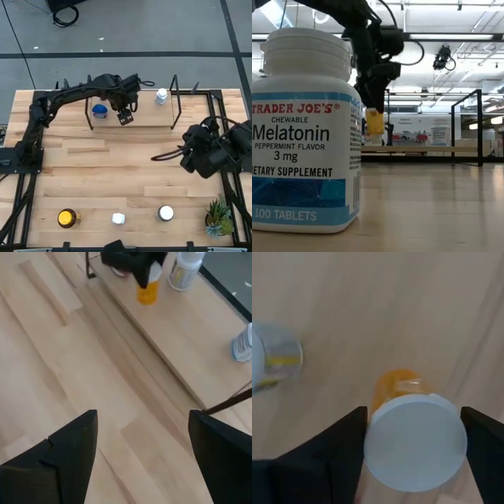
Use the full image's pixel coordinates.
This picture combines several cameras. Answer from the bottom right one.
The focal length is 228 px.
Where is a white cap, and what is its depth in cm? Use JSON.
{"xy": [414, 441], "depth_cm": 9.2}
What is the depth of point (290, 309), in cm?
17.7
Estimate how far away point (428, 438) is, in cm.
9.2
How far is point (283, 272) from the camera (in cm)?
17.4
